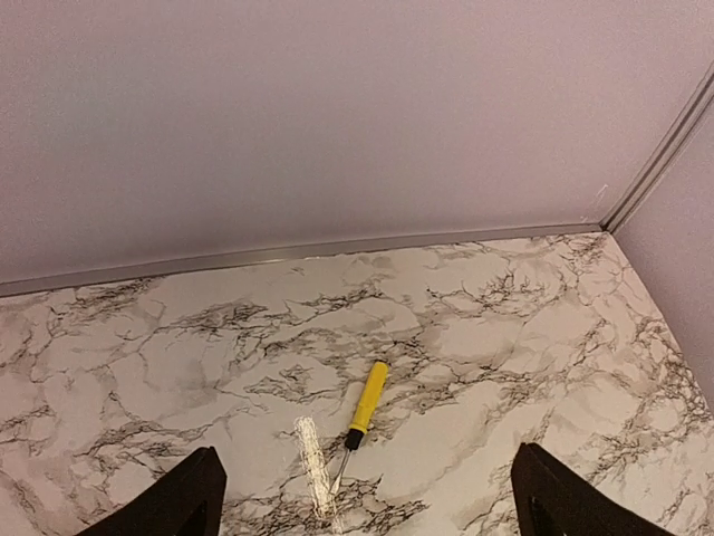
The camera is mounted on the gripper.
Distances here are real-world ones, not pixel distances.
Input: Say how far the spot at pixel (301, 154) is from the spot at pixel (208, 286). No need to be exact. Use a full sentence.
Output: distance from the spot at pixel (301, 154) to the spot at pixel (208, 286) is roughly 7 in
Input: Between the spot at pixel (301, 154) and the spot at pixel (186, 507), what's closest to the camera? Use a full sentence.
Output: Between the spot at pixel (301, 154) and the spot at pixel (186, 507), the lens is nearest to the spot at pixel (186, 507).
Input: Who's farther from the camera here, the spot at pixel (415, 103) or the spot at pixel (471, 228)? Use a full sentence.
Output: Between the spot at pixel (415, 103) and the spot at pixel (471, 228), the more distant from the lens is the spot at pixel (471, 228).
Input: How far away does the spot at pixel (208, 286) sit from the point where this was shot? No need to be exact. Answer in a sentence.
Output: The distance between the camera and the spot at pixel (208, 286) comes out to 17 in.
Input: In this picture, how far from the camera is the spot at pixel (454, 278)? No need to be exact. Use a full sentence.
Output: The distance from the camera to the spot at pixel (454, 278) is 20 in.
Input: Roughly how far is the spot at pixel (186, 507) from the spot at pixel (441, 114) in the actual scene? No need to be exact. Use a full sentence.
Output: Measured in 3D, the distance from the spot at pixel (186, 507) to the spot at pixel (441, 114) is 16 in.
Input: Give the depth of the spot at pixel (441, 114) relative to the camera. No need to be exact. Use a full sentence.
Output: The camera is separated from the spot at pixel (441, 114) by 15 in.
